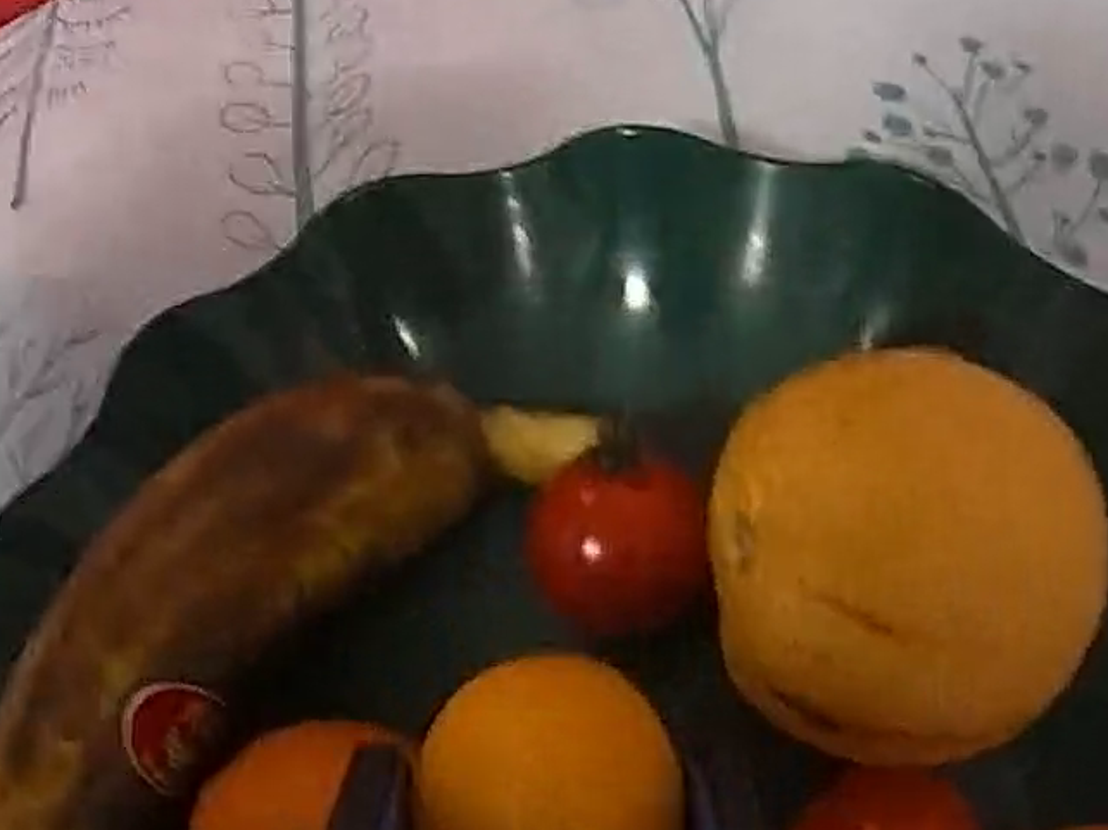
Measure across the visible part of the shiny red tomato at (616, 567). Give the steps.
True span ≈ 2.5 cm
Edge pixels: (608, 465), (623, 637)
Span in pixels = √((623 - 608)² + (637 - 465)²) = 173 px
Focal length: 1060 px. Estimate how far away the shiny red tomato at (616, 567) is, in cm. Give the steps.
Distance = focal length · true span / span in pixels = 1060 · 2.5 / 173 = 15.3 cm
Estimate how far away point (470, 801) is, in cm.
10.8
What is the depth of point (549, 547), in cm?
15.1
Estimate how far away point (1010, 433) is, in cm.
11.4
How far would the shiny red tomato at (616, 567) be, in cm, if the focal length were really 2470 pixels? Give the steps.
Distance = focal length · true span / span in pixels = 2470 · 2.5 / 173 = 35.7 cm
